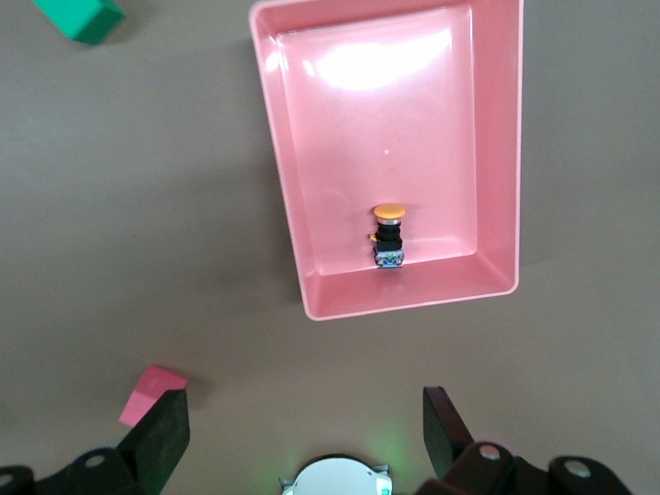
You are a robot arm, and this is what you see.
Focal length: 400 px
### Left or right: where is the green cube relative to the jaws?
left

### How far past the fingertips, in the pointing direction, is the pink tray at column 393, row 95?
around 12.9in

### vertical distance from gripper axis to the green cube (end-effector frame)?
up 10.1in

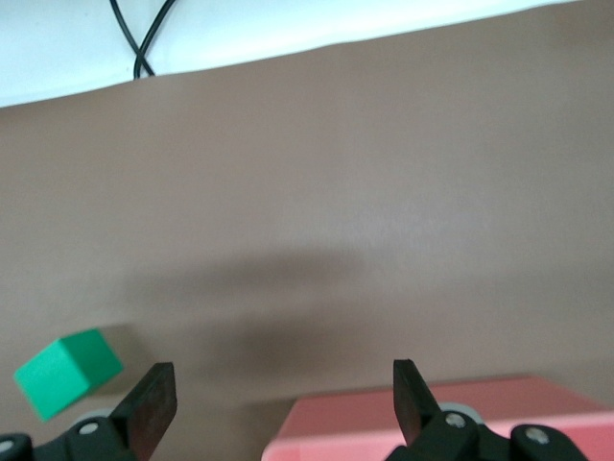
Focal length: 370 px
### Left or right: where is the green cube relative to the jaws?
left

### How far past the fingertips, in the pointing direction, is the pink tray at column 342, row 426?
around 3.2in

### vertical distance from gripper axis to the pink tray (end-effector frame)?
down 3.4in

